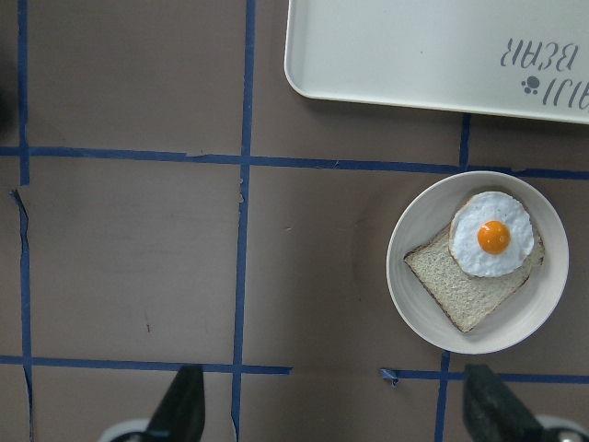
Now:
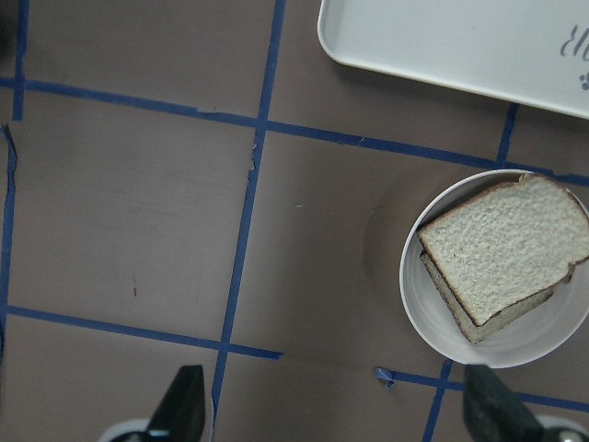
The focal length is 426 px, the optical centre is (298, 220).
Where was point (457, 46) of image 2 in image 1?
[409, 70]
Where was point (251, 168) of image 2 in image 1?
[241, 201]
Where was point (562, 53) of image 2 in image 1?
[503, 64]
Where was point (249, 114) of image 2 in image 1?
[233, 153]
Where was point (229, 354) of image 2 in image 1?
[243, 375]
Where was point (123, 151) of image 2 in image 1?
[124, 200]
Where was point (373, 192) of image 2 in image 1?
[353, 208]
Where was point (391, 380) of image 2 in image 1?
[396, 379]
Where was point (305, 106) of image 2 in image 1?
[282, 139]
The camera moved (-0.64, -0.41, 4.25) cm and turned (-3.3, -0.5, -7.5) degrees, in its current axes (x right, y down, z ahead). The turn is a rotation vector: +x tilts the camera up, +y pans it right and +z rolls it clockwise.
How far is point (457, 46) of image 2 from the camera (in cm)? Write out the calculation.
Match in image 1: (409, 70)
Lens distortion: small
Without the rotation = (409, 70) rotated by (3.3, 0.5, 7.5) degrees = (436, 58)
Disparity in x = 436 - 457 = -21 px
Pixels from centre = 436 - 298 = 138 px
Depth = (focal length × move right - pixels from centre × move ahead) / disparity = (426 × (-0.64) - 138 × 4.25) / (-21) = (-272.64 - 586.5) / (-21) = -859.14 / (-21) = 40.9 cm
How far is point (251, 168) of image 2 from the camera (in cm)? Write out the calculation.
Match in image 1: (241, 201)
Lens distortion: small
Without the rotation = (241, 201) rotated by (3.3, 0.5, 7.5) degrees = (249, 169)
Disparity in x = 249 - 251 = -2 px, too small to triangulate
Estimated depth ≈ 43.3 cm
